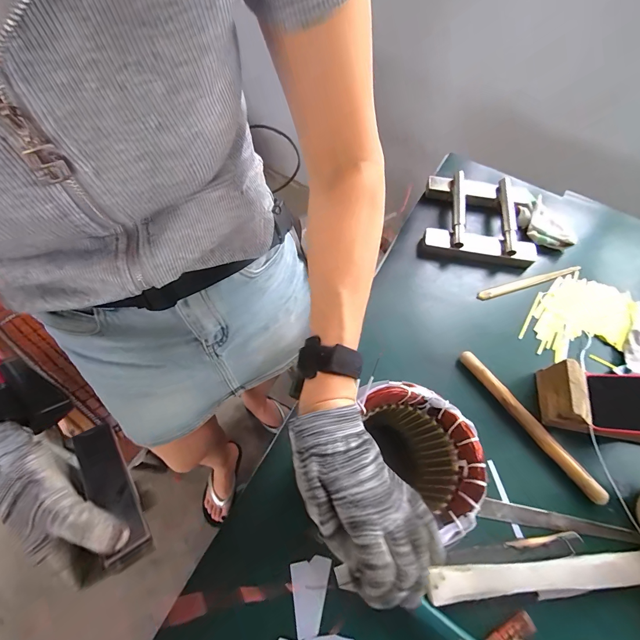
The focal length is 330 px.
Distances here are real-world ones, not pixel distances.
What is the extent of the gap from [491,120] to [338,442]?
1875 mm

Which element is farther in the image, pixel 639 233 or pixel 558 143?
pixel 558 143

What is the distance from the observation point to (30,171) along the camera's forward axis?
16.0cm

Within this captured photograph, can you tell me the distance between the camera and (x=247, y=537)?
0.41 meters

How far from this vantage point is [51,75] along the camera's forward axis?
0.461 feet

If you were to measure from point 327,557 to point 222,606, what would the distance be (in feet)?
0.43

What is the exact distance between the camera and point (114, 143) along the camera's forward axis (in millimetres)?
167

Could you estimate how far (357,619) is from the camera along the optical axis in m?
0.37

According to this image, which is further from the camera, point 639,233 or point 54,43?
point 639,233

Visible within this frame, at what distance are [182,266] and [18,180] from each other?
11.3 cm

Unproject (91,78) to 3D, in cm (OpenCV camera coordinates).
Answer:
(-10.3, -10.9, 14.7)

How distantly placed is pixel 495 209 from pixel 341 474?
628 millimetres

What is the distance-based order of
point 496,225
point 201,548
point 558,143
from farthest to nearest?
point 558,143 → point 201,548 → point 496,225

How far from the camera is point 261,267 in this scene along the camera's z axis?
38.8cm

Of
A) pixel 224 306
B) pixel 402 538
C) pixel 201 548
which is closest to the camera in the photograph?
pixel 402 538

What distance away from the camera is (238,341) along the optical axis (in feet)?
1.48

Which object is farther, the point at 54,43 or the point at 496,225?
the point at 496,225

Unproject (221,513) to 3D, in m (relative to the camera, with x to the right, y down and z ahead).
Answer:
(-0.297, 0.585, 0.982)

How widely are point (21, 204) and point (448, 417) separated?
1.151ft

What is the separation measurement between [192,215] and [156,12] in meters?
0.13

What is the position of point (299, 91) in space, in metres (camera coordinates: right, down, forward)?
(-0.015, -0.170, 0.242)

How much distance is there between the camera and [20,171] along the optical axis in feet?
0.52

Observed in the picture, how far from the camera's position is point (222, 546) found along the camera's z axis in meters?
0.40
